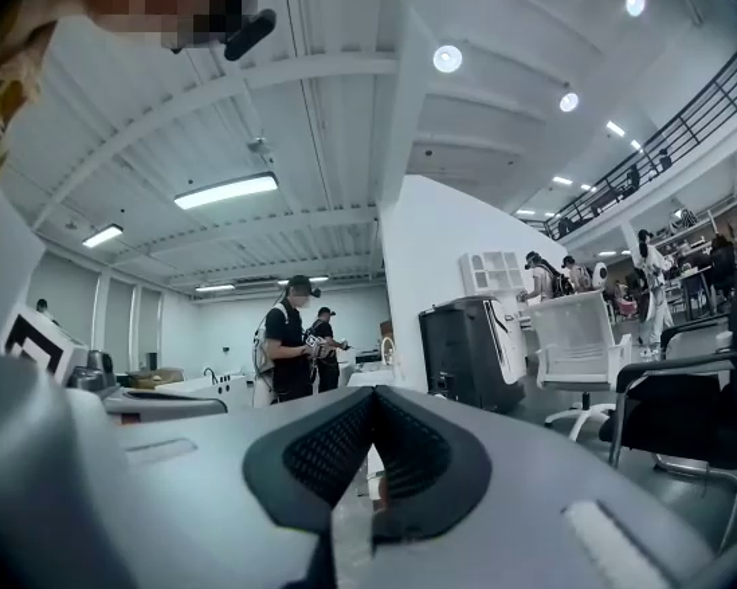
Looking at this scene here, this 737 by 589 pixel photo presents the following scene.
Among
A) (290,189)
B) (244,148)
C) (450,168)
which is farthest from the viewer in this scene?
(450,168)

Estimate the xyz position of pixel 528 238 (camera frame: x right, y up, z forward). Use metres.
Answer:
(2.984, 1.036, 3.097)

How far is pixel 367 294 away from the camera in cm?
513.2

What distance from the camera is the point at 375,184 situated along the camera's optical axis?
2279 millimetres

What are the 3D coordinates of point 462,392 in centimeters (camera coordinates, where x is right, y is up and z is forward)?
(73.3, -77.8, 142.4)

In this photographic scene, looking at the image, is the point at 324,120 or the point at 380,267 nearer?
the point at 324,120

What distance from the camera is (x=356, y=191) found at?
2372 millimetres

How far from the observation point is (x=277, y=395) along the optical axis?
132.0 cm

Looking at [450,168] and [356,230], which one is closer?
[356,230]

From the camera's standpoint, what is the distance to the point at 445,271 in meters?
2.837

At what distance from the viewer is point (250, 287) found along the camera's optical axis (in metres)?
4.903

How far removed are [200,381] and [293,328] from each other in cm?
262.7

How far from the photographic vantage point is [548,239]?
10.324 ft

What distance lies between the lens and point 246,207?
2.403m

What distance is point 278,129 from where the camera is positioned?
1.366 metres

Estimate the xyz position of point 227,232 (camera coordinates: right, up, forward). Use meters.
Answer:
(-2.196, 0.941, 2.712)

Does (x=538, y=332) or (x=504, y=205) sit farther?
(x=504, y=205)

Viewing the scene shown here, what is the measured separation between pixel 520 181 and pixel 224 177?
7.997 metres

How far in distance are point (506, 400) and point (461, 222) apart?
275.2 cm

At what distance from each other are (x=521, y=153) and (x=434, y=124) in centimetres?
322.8

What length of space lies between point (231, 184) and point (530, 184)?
780.8 centimetres

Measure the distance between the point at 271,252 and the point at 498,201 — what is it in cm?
743.9

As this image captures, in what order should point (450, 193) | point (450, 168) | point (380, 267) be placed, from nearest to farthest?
point (450, 193), point (380, 267), point (450, 168)
